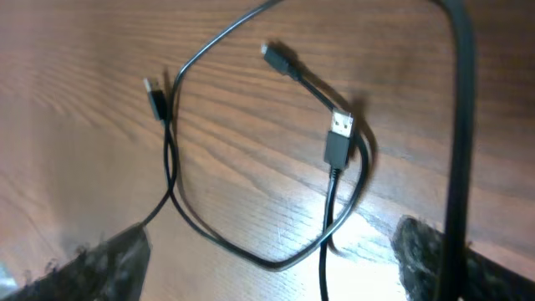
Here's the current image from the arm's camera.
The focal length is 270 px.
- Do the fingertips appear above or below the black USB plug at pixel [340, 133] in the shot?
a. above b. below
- b.
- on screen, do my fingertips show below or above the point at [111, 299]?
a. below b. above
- b.
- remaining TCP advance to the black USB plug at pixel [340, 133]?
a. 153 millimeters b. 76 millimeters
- b.
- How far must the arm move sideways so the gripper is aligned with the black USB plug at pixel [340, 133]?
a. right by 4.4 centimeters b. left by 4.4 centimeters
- a.
